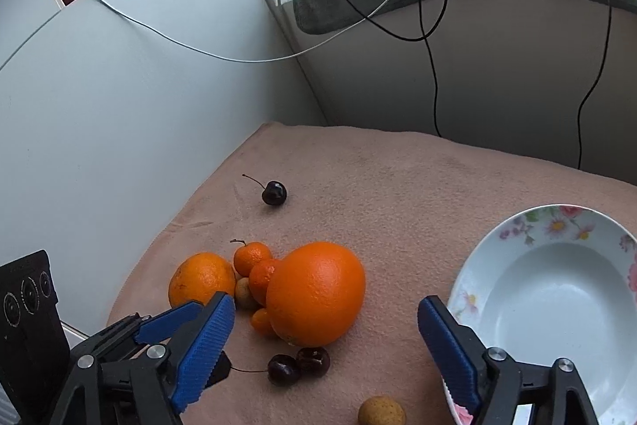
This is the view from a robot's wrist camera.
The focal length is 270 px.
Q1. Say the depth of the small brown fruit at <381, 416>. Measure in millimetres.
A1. 121

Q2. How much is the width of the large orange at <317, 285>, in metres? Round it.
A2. 0.06

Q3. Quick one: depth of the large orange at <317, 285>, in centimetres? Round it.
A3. 16

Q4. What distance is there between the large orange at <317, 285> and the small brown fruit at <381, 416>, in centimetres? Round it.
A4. 9

